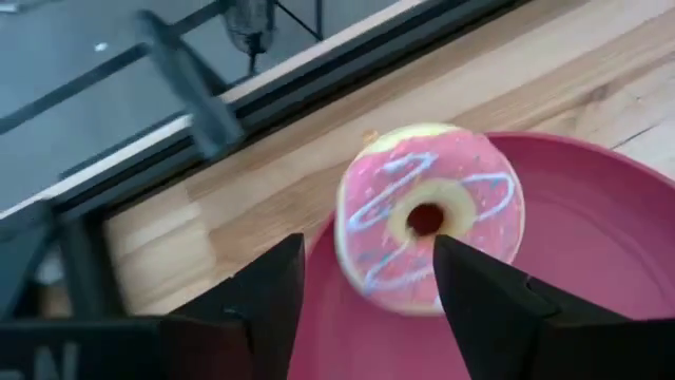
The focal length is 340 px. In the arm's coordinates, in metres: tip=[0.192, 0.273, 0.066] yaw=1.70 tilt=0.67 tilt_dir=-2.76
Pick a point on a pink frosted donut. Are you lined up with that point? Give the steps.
Pink frosted donut: pixel (427, 215)
Where the gripper would land, going straight down: (380, 261)
Offset right in the image: about 0.021 m
Offset up in the image: about 0.019 m
Image right, in the arm's axes = (cos(yaw), sin(yaw)) = (cos(1.70), sin(1.70)) = (-0.129, 0.992)
Image up, in the arm's axes = (-sin(yaw), cos(yaw)) = (-0.992, -0.129)
Move = offset right * image right + offset up * image up = 0.021 * (-0.129, 0.992) + 0.019 * (-0.992, -0.129) = (-0.022, 0.018) m
Goal = tip + move = (0.192, 0.273) + (-0.022, 0.018) = (0.170, 0.291) m
Distance to move = sqrt((-0.022)^2 + 0.018^2) = 0.028 m
Lined up (within 0.02 m)? 0.028 >= 0.02, so no
